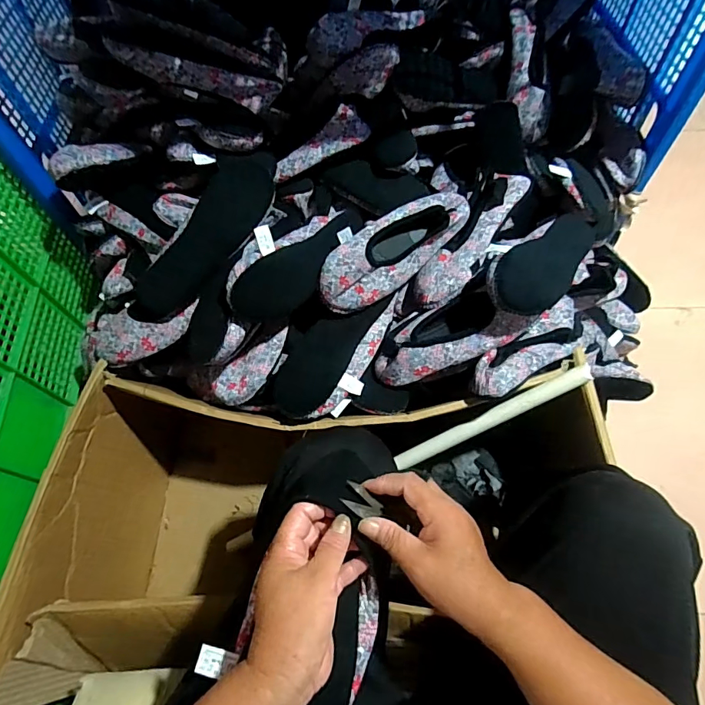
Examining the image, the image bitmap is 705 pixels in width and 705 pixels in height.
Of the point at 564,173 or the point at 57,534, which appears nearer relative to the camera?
the point at 57,534

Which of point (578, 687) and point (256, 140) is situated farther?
point (256, 140)

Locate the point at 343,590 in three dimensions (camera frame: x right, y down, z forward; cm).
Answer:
(-0.8, 20.8, 39.1)

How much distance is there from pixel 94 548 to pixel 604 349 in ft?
2.939

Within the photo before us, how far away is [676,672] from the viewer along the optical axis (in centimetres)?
34.9

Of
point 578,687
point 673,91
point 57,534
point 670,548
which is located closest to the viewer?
point 578,687

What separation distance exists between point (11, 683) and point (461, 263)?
786 mm

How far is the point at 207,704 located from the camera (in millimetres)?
296

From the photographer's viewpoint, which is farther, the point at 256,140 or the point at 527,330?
the point at 256,140

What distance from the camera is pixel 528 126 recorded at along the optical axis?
0.804 metres

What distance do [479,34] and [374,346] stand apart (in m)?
0.623

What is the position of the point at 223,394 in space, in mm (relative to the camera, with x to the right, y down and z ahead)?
(-188, 61, 652)

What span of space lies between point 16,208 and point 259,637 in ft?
2.499

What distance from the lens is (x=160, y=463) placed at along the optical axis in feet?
2.800

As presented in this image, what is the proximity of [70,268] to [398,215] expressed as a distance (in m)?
0.639

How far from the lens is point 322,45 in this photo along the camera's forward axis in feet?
2.452

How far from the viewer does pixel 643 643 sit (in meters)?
0.360

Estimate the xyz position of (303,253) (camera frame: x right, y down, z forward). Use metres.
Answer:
(-0.068, -0.139, 0.625)

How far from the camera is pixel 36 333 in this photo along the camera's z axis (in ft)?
2.436

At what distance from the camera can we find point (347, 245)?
25.26 inches

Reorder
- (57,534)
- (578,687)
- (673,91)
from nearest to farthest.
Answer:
(578,687) < (57,534) < (673,91)

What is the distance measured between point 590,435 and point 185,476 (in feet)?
2.337

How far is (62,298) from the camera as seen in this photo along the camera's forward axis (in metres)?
0.827
